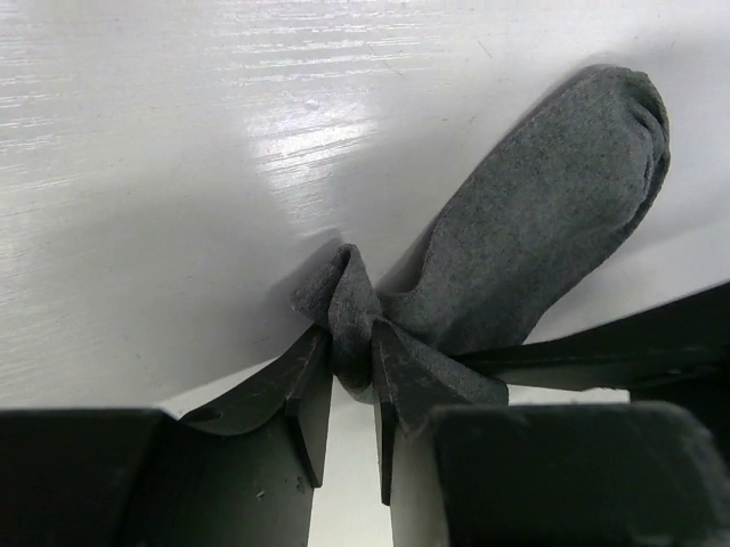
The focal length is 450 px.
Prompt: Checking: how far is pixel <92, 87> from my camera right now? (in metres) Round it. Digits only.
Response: 0.09

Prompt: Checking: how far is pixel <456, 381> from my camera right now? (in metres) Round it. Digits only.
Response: 0.16

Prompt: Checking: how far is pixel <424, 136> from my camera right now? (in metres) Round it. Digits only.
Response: 0.13

